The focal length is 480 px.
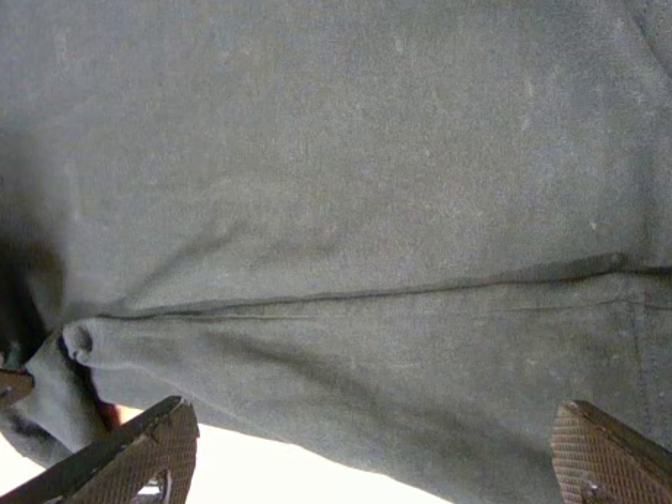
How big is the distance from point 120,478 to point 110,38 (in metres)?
0.302

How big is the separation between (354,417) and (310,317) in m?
0.061

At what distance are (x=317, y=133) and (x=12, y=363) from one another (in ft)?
1.128

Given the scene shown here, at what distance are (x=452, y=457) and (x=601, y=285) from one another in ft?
0.376

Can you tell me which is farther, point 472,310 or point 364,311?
point 364,311

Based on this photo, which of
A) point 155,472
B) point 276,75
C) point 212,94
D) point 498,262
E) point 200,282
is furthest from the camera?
point 200,282

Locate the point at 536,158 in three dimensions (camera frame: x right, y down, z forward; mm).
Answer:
(82, -38, 187)

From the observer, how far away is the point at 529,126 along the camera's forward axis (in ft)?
0.611

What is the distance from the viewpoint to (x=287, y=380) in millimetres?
285

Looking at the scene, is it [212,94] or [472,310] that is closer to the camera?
[472,310]

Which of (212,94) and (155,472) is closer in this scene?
(155,472)

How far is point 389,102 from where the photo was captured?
215 millimetres

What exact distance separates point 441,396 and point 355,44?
0.174 meters

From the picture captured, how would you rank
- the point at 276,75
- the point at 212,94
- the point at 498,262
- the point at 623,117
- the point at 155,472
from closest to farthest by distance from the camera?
the point at 155,472 → the point at 623,117 → the point at 498,262 → the point at 276,75 → the point at 212,94

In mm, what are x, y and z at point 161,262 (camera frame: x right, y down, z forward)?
(-113, 7, 320)

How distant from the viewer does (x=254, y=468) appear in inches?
12.52

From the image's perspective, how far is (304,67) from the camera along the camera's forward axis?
23.5 cm

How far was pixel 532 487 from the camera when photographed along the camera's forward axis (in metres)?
0.216

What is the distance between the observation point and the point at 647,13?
15.8 centimetres

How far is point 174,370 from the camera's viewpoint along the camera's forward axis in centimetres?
33.3

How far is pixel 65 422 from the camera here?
39.6 cm

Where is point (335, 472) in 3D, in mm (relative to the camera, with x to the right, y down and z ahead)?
(0, 131, 282)

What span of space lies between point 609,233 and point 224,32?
214 mm
